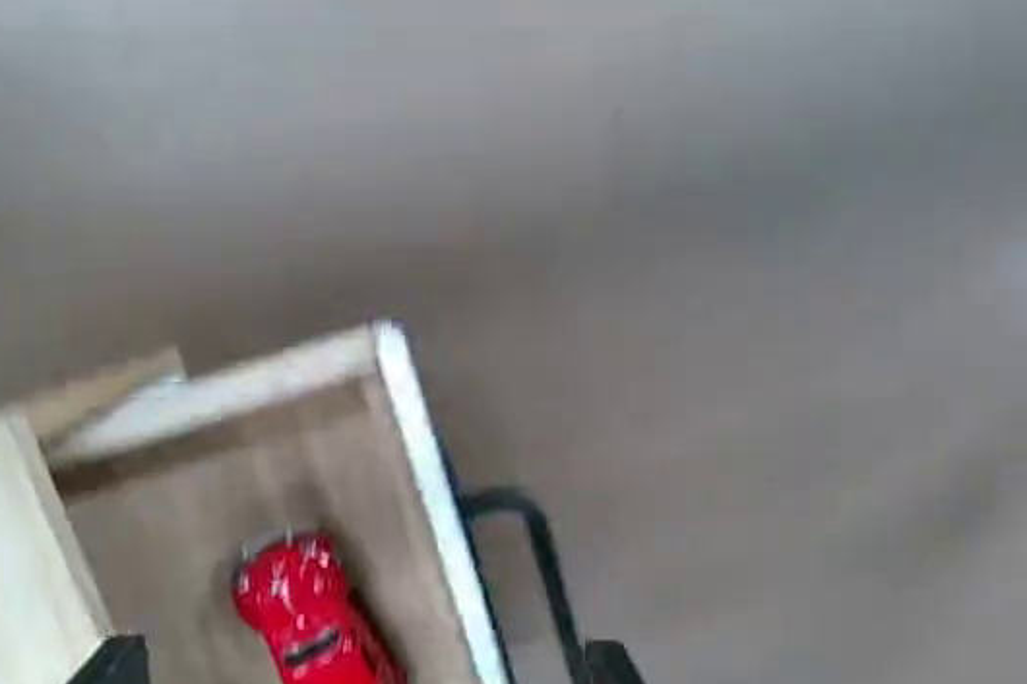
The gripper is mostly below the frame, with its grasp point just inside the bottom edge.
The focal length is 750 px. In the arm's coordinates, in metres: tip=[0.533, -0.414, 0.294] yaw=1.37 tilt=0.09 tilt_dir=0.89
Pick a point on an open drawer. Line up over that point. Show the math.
Open drawer: pixel (427, 512)
Going straight down, the gripper lands at: (364, 411)
Gap right in the image ≈ 0.023 m
Gap up in the image ≈ -0.014 m
Image right, in the arm's axes = (cos(yaw), sin(yaw)) = (cos(1.37), sin(1.37)) = (0.199, 0.980)
Image up, in the arm's axes = (-sin(yaw), cos(yaw)) = (-0.980, 0.199)
Move = gap right × image right + gap up × image up = 0.023 × (0.199, 0.980) + (-0.014) × (-0.980, 0.199) = (0.018, 0.020) m
Goal = tip + move = (0.533, -0.414) + (0.018, 0.020) = (0.551, -0.394) m
Distance to move = √(0.018² + 0.020²) = 0.027 m
Lined up before the move (within 0.02 m)? 0.027 ≥ 0.02, so no
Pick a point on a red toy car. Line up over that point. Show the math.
Red toy car: pixel (324, 650)
Going straight down, the gripper lands at: (364, 411)
Gap right in the image ≈ -0.019 m
Gap up in the image ≈ -0.078 m
Image right, in the arm's axes = (cos(yaw), sin(yaw)) = (cos(1.37), sin(1.37)) = (0.199, 0.980)
Image up, in the arm's axes = (-sin(yaw), cos(yaw)) = (-0.980, 0.199)
Move = gap right × image right + gap up × image up = -0.019 × (0.199, 0.980) + (-0.078) × (-0.980, 0.199) = (0.073, -0.034) m
Goal = tip + move = (0.533, -0.414) + (0.073, -0.034) = (0.606, -0.448) m
Distance to move = √(0.073² + (-0.034)²) = 0.081 m
Lined up before the move (within 0.02 m)? 0.081 ≥ 0.02, so no
